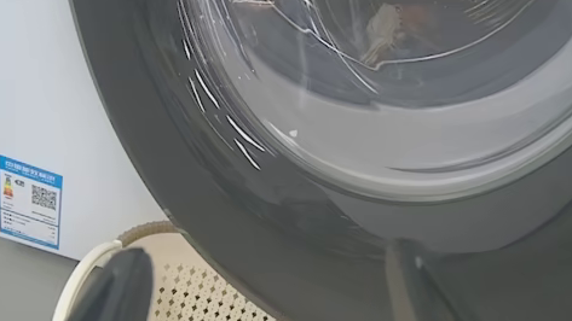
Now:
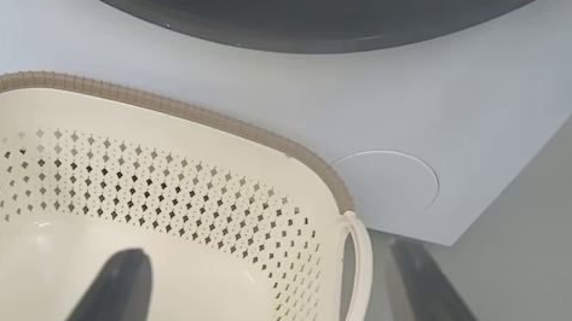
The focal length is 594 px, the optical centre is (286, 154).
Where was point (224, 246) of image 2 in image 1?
out of view
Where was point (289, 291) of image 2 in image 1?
out of view
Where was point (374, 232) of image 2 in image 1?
out of view
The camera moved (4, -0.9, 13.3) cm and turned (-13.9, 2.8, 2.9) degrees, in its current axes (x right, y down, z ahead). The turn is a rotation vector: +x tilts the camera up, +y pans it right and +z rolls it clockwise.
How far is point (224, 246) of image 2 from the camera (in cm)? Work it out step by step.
Match in image 1: out of view, so can't triangulate
Depth by eye ≈ 49.3 cm
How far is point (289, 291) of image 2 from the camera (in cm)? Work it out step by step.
Match in image 1: out of view, so can't triangulate
Depth by eye ≈ 45.6 cm
